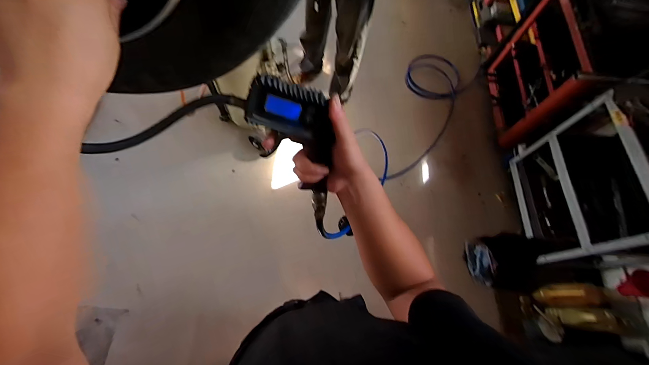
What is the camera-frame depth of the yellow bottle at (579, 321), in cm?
136.5
